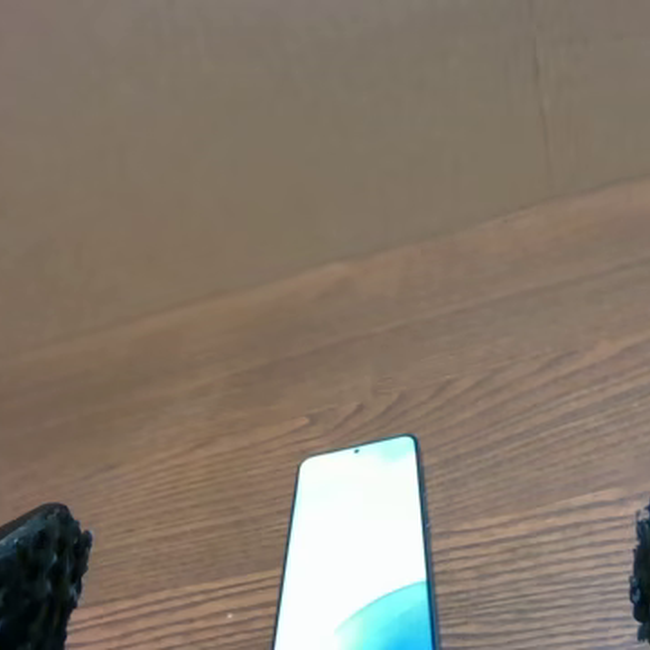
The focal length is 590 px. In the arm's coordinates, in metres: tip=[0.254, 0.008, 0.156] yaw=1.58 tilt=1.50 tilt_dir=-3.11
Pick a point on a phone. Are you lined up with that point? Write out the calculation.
Phone: pixel (356, 589)
Going straight down, the gripper lands: below the picture
Error right in the picture: about -0.048 m
Error up in the picture: about 0.111 m
Picture right, in the arm's axes = (cos(yaw), sin(yaw)) = (cos(1.58), sin(1.58)) = (-0.009, 1.000)
Picture up, in the arm's axes = (-sin(yaw), cos(yaw)) = (-1.000, -0.009)
Move = error right * picture right + error up * picture up = -0.048 * (-0.009, 1.000) + 0.111 * (-1.000, -0.009) = (-0.111, -0.049) m
Goal = tip + move = (0.254, 0.008) + (-0.111, -0.049) = (0.143, -0.041) m
Length of the move = sqrt((-0.111)^2 + (-0.049)^2) = 0.121 m
Lined up (within 0.02 m)? 0.121 >= 0.02, so no
